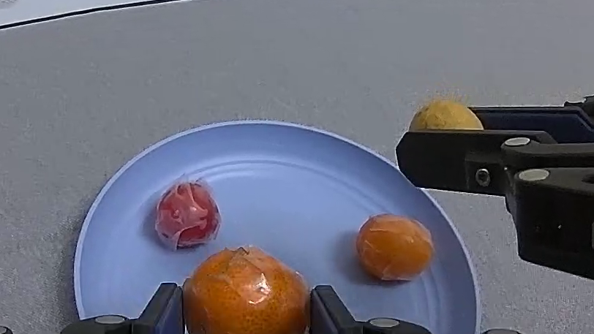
Tell me how wide the red fruit at column 186, row 213 is.
=> It measures about 1.3 in.
How far does the red fruit at column 186, row 213 lie from the point of view of this shot?
=> About 10.5 in.
Give me the depth of the blue plate.
=> It's roughly 12.2 in from the lens.
